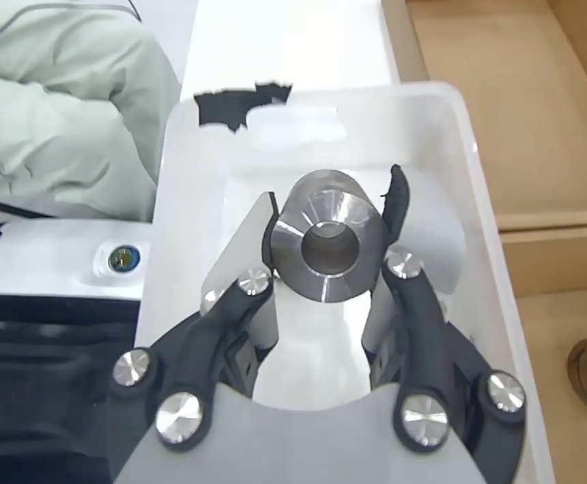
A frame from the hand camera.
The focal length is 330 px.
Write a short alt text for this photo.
A two-fingered gripper holds a hollow metal part over a white plastic bin.
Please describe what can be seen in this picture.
A gripper with two dark-jointed fingers holds a shiny round metal part with a hole in it above a pale plastic bin, with brown cardboard on the right and someone's light-coloured clothing or fabric on the left.
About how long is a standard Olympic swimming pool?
50 metres
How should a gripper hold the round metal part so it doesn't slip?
Grip it firmly and evenly on opposite sides of its smooth outer surface.
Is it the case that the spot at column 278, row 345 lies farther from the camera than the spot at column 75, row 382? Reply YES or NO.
NO
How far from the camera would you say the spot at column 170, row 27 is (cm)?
117.1 centimeters
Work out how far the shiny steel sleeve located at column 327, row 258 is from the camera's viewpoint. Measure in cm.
11.3 centimeters
